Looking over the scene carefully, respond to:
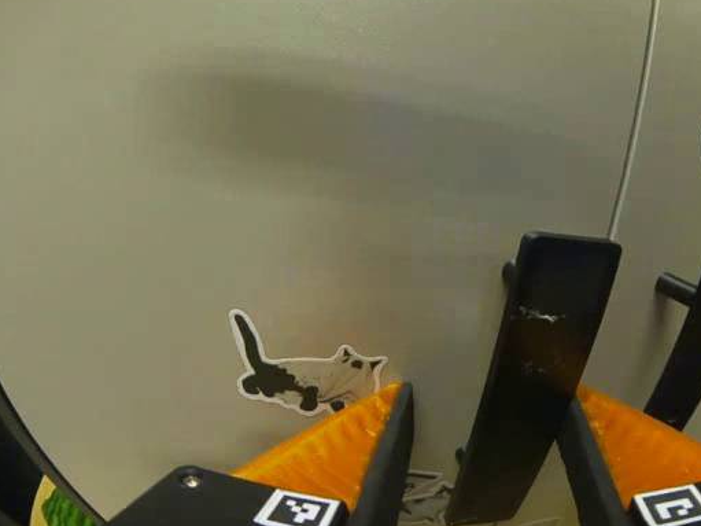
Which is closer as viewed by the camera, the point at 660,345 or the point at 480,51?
the point at 480,51

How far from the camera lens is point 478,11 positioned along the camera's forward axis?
0.342 feet

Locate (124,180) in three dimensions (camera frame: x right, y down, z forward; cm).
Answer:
(-7.1, -2.4, 12.0)

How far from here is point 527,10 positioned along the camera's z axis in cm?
10.4

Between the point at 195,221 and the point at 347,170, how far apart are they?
49mm

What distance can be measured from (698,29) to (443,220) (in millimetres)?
133

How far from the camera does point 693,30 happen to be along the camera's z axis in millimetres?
104

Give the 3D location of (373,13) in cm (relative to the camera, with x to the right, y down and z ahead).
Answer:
(0.2, -7.8, 10.4)

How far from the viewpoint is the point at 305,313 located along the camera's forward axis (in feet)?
0.453

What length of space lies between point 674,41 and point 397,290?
14.3 cm

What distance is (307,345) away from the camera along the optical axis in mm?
142

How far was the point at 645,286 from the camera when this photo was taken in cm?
14.3

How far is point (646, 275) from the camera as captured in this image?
14.2 centimetres

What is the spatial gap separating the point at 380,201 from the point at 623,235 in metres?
0.089

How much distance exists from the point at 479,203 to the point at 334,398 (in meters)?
0.092

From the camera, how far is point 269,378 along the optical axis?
0.482 ft

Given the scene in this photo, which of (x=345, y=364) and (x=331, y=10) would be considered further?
(x=345, y=364)

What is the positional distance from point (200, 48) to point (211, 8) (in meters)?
0.014

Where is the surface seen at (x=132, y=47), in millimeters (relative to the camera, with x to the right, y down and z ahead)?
(-71, -66, 105)

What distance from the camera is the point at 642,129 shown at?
4.72 inches
